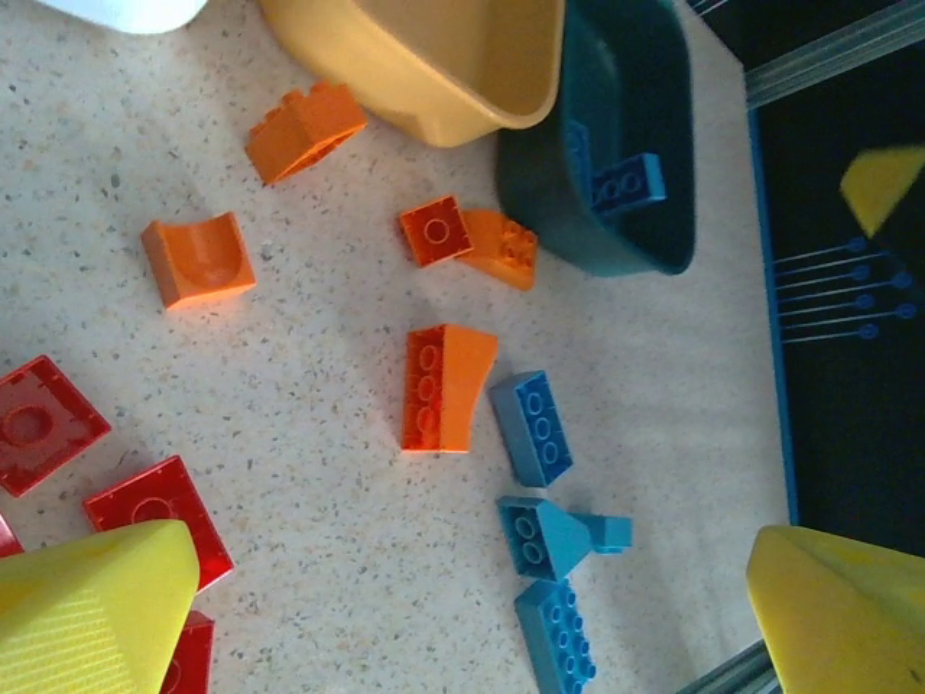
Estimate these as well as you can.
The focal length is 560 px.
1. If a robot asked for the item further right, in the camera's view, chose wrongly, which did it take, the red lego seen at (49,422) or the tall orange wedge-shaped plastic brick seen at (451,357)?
the red lego
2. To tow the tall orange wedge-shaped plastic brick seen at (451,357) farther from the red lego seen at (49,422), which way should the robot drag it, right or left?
right
